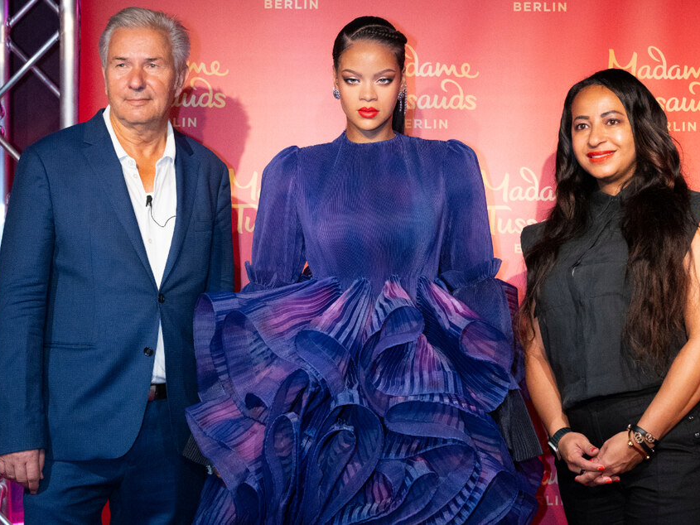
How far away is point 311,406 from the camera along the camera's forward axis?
1773 mm

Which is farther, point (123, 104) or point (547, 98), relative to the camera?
point (547, 98)

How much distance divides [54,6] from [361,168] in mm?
1443

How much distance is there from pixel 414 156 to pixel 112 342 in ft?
3.31

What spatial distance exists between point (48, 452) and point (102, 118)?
0.96m

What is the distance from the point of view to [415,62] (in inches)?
114

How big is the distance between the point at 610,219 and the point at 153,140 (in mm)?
1345

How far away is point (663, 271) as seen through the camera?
184 centimetres

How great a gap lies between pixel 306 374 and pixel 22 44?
7.11 ft

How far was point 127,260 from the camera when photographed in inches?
79.8

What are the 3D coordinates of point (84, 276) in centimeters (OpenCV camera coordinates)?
(-73, 4, 202)

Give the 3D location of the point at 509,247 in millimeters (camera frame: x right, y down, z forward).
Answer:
(638, -61, 2941)

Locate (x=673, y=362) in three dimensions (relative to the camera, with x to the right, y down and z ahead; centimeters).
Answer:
(81, 25, 183)

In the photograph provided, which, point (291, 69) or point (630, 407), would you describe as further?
point (291, 69)

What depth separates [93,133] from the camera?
2.12 metres

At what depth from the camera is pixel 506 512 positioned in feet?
5.76

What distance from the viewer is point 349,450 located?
67.0 inches

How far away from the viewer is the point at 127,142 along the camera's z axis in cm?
218

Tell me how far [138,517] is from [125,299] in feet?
2.05

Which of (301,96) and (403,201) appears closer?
(403,201)

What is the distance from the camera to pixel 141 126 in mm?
2154
